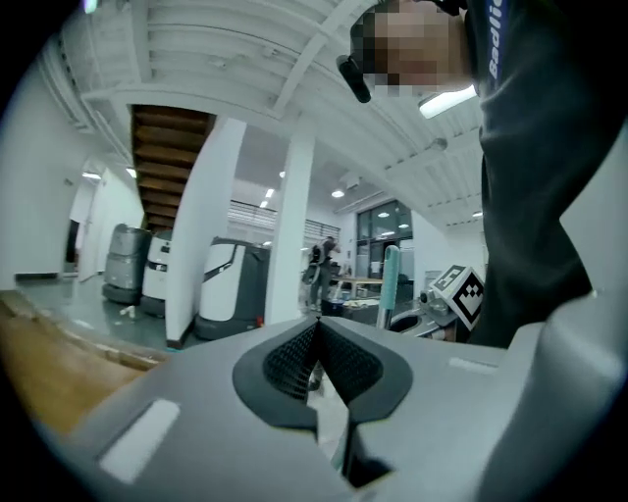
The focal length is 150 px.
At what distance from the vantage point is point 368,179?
7.171 feet

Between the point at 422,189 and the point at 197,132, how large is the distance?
3865mm

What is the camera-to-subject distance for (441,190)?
2.363 m

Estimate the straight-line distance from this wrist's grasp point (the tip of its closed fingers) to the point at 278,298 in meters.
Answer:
1.064

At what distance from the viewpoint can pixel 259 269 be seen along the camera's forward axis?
1.434m

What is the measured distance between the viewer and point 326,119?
1437mm

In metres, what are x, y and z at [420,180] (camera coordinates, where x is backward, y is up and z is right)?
(-2.259, 1.177, 1.919)

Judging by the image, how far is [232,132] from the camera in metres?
1.558

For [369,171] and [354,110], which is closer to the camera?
[354,110]

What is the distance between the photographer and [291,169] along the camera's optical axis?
1243 mm

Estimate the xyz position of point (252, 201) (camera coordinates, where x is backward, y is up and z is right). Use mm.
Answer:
(-6231, 1962, -2859)

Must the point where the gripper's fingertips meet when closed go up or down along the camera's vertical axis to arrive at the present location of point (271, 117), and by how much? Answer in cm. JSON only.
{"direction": "up", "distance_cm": 138.7}

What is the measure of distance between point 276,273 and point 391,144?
215.3 centimetres

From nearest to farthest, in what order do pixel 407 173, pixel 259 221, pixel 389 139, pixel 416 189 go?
pixel 389 139
pixel 407 173
pixel 416 189
pixel 259 221

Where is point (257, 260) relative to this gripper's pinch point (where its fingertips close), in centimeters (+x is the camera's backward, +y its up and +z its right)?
(-132.1, -10.4, -59.9)

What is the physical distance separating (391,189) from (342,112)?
1.548m

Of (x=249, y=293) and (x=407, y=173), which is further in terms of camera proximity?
(x=407, y=173)

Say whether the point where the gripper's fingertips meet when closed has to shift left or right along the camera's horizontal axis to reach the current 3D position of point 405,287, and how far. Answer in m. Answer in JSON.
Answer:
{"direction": "right", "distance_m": 1.329}

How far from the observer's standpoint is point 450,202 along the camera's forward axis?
2.628m

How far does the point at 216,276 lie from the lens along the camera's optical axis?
4.015 feet

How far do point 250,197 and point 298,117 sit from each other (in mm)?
5538

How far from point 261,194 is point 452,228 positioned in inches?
300.16

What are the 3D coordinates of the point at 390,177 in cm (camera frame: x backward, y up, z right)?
(-218.6, 111.5, 123.1)

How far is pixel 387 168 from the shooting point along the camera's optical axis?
2.154 m

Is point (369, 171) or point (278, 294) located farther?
point (369, 171)

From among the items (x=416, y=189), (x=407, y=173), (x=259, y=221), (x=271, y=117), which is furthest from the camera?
(x=259, y=221)

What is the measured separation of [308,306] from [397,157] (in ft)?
10.357
